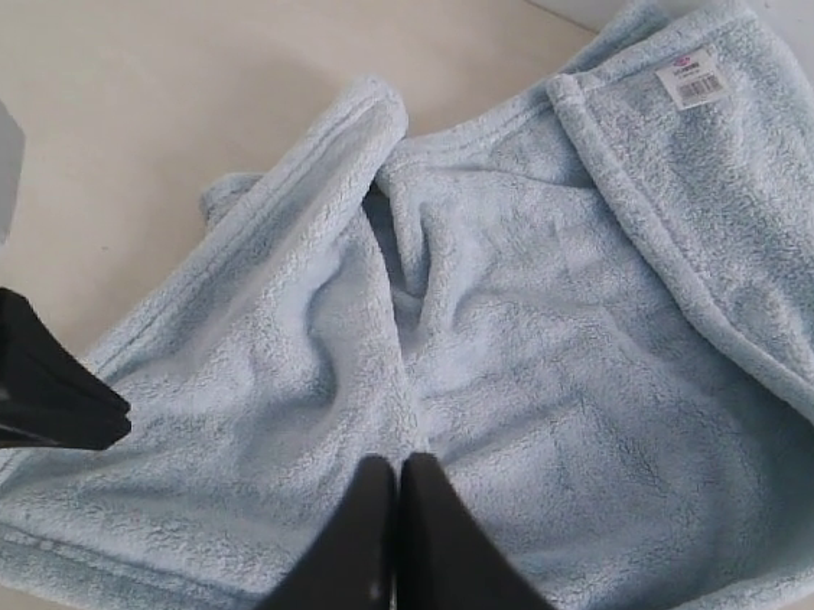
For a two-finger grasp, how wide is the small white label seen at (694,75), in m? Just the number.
0.029
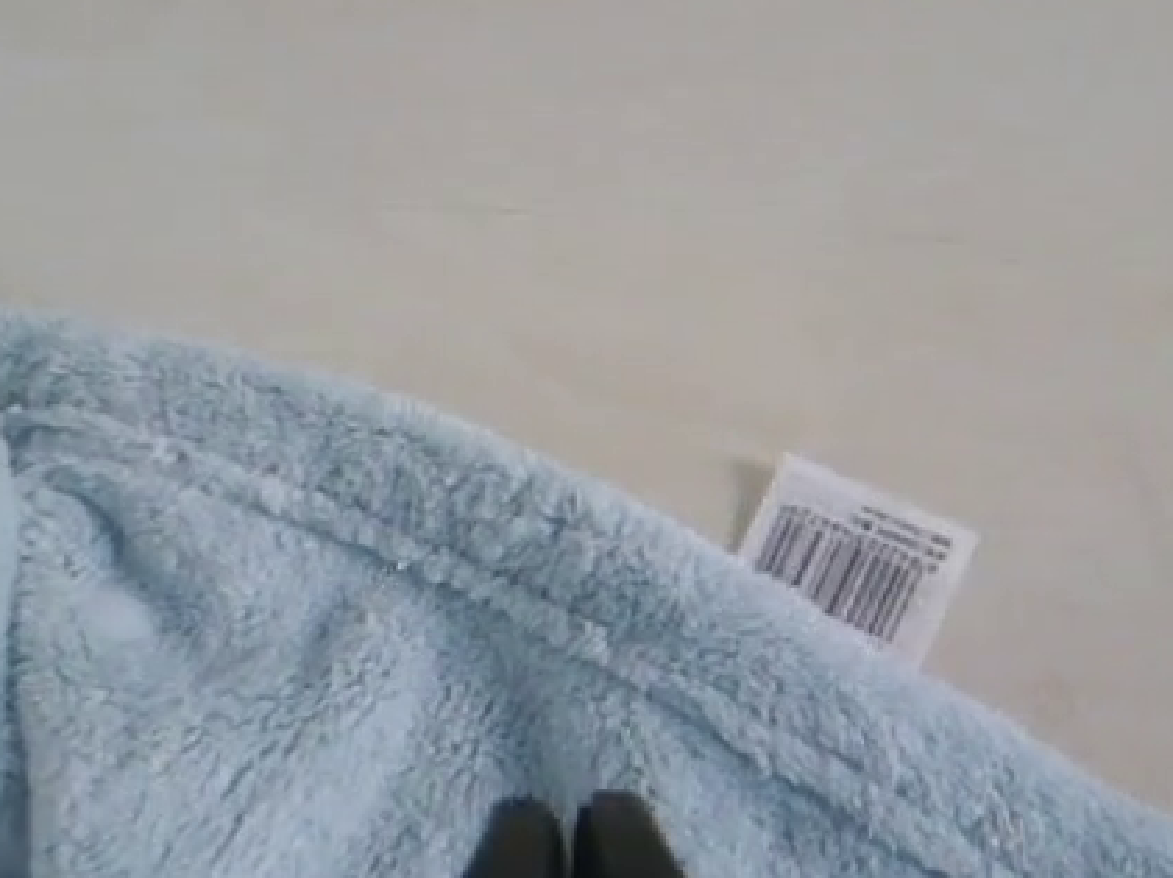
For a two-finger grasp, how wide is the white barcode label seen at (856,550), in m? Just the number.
0.019
